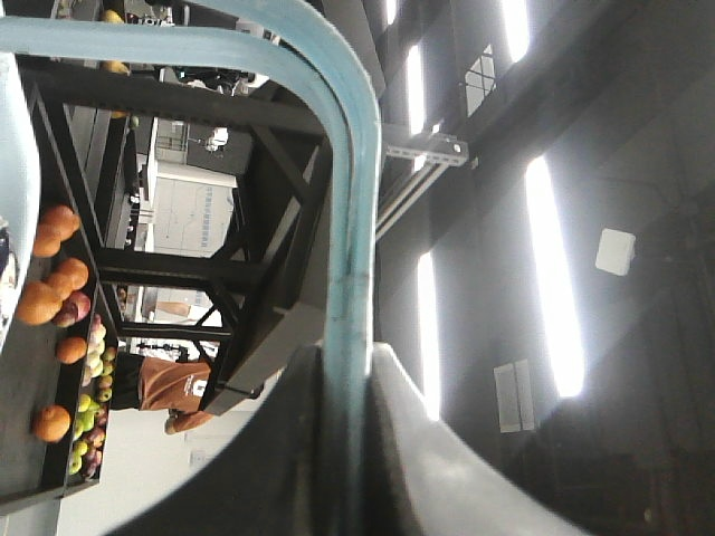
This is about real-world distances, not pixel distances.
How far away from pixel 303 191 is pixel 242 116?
19.5cm

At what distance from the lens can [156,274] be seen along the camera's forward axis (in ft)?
6.415

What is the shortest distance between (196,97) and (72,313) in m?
0.832

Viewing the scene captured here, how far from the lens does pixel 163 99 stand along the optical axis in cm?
104.9

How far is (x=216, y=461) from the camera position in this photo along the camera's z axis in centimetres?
7.4

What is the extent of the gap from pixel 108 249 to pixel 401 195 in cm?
107.6

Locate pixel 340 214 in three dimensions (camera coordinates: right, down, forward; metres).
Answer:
(-0.001, -0.006, 0.097)

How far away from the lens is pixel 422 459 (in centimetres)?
7.6

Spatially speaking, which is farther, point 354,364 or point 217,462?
point 354,364

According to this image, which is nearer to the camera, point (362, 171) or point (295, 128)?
point (362, 171)

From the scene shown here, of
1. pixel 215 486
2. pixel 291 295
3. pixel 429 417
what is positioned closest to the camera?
pixel 215 486

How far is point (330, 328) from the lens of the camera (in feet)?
0.326

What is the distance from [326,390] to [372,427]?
0.033 feet

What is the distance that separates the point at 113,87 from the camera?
1.023m

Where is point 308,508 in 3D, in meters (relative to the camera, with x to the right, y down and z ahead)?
(-0.005, 0.036, 0.076)

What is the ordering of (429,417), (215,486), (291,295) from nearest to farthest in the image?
(215,486)
(429,417)
(291,295)

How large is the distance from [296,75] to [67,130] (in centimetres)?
133.1

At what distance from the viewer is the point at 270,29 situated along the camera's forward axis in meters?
0.097

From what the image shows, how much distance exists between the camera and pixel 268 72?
106 millimetres

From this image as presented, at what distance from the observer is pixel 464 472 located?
0.074 m

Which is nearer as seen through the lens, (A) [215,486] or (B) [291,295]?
(A) [215,486]

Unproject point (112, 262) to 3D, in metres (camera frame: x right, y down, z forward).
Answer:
(-0.799, 0.056, 1.874)
